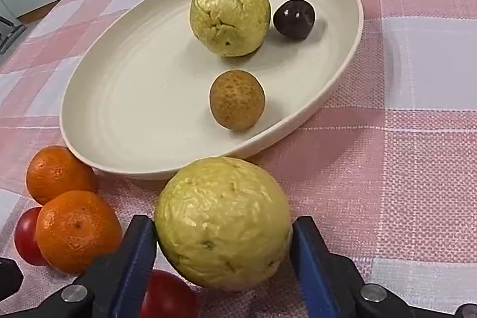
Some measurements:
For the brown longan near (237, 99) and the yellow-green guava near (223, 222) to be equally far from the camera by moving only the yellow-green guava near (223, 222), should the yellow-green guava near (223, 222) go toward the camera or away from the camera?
away from the camera
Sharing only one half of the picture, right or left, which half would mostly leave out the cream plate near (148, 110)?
right
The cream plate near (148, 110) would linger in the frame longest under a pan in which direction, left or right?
left
